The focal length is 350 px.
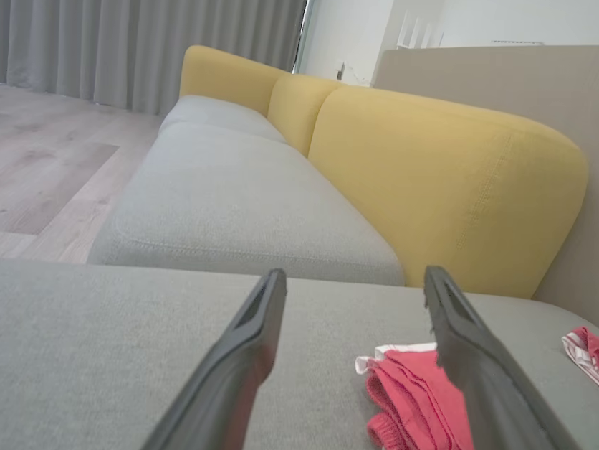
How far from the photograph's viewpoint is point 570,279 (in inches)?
27.57

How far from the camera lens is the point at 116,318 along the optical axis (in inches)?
12.92

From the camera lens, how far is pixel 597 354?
0.376 m

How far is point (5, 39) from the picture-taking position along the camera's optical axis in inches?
120.32

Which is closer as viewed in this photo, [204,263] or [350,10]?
[204,263]

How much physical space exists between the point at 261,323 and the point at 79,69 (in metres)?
3.894

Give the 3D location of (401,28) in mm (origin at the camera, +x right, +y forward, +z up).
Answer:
(508, 1743, 983)

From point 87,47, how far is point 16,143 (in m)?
1.757

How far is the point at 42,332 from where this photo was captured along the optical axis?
296 mm

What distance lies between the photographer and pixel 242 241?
2.006 ft

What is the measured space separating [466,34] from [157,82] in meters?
2.776

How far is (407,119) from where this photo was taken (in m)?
0.896

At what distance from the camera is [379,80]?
1800 millimetres

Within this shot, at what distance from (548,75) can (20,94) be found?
3.516 meters

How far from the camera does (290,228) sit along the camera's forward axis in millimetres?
675

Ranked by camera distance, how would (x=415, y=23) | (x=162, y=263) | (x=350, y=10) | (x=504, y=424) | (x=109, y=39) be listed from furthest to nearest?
1. (x=109, y=39)
2. (x=350, y=10)
3. (x=415, y=23)
4. (x=162, y=263)
5. (x=504, y=424)

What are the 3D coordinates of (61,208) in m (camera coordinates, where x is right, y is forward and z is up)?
(-0.827, 1.345, 0.055)

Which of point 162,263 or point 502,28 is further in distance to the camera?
point 502,28

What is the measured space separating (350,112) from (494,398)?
1264mm

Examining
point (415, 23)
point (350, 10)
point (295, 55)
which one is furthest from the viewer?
point (295, 55)

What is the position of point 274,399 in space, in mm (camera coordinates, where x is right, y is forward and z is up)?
(-20, 266, -134)

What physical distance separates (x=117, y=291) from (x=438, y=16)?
2.010m
